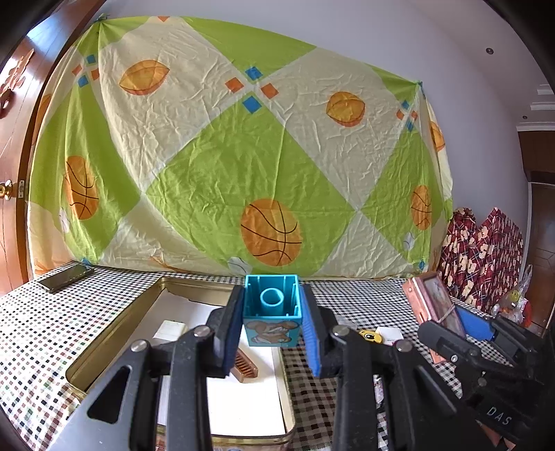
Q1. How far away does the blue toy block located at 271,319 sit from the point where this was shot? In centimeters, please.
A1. 10.6 centimeters

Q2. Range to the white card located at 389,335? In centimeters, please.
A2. 27.0 centimeters

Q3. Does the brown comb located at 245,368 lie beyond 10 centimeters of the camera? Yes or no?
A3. yes

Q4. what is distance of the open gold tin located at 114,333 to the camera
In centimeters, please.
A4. 18.2 centimeters

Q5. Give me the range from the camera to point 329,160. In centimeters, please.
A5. 51.0 centimeters

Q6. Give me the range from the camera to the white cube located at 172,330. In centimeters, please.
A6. 23.7 centimeters

